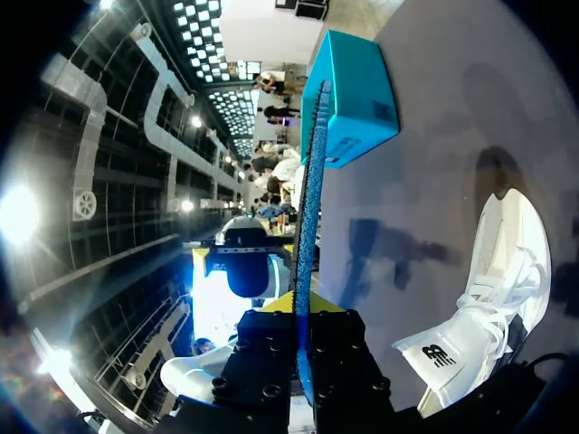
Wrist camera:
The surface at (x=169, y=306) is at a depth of 472.5 cm.
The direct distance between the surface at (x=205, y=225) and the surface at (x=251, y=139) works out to 396.5 cm.
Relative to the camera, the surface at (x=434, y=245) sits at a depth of 24.8 cm.
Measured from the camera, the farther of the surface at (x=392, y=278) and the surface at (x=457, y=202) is the surface at (x=392, y=278).
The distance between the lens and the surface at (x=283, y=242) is 28.1 cm.
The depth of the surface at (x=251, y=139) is 712.3 cm.
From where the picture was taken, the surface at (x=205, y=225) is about 702.7 cm away.
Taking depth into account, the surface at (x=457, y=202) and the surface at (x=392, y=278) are 21.7 cm apart.
